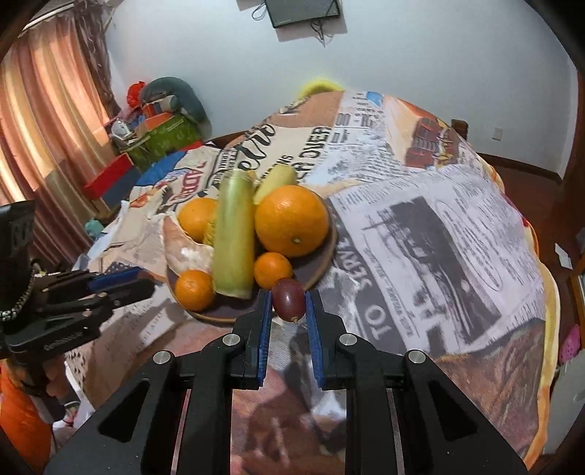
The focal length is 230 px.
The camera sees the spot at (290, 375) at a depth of 14 cm.
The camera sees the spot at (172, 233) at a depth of 23 cm.
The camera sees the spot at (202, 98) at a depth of 137 cm.
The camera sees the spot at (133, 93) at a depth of 130 cm.
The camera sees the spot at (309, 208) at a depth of 18 cm.
